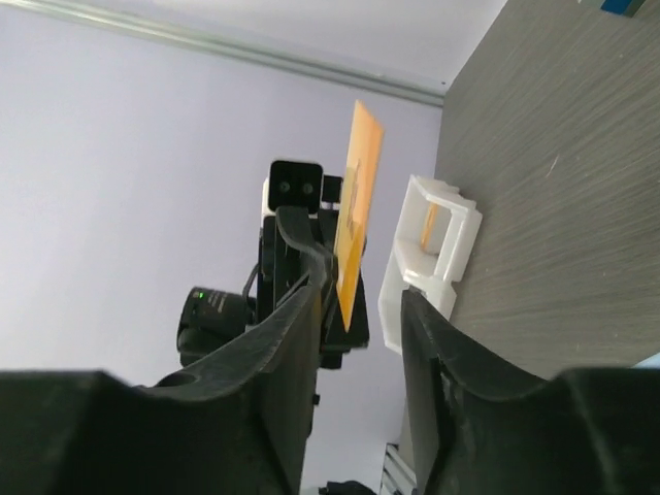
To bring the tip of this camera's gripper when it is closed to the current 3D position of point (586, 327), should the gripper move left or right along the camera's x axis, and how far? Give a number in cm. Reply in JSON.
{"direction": "right", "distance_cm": 19.2}

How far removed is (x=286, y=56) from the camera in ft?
2.99

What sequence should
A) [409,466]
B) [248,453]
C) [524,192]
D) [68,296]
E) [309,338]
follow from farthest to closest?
1. [68,296]
2. [409,466]
3. [524,192]
4. [309,338]
5. [248,453]

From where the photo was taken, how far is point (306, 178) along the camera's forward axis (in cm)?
34.9

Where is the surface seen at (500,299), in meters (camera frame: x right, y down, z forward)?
(0.193, 0.059, 0.488)

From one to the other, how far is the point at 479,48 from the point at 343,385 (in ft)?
2.12

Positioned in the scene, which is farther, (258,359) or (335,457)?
(335,457)

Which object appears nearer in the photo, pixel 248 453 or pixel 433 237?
pixel 248 453

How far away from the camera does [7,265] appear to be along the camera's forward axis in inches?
32.25

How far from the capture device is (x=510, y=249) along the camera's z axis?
0.49 m

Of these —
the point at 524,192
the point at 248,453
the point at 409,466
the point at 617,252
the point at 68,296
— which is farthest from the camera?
the point at 68,296

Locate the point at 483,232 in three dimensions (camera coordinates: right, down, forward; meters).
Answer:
(0.202, -0.020, 0.574)

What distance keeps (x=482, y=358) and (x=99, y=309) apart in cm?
85.5

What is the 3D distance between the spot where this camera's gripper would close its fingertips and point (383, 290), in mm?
640

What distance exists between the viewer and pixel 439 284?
0.60 metres

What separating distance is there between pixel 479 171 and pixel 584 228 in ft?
0.95

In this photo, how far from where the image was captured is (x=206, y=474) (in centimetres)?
5.9

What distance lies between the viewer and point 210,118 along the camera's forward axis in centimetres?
89.8

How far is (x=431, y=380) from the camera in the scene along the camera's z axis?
8.7 cm

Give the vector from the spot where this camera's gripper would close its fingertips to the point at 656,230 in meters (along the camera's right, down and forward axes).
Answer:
(0.210, -0.029, 0.131)

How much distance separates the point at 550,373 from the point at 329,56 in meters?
0.75

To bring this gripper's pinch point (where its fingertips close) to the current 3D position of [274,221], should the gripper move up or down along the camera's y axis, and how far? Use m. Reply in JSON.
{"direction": "up", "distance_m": 0.036}

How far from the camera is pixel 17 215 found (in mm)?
835

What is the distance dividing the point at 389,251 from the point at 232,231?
0.30 m

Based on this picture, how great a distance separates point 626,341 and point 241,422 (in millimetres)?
312

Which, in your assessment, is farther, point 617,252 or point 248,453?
point 617,252

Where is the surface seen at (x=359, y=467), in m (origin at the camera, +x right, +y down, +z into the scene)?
(0.056, 0.416, 0.834)
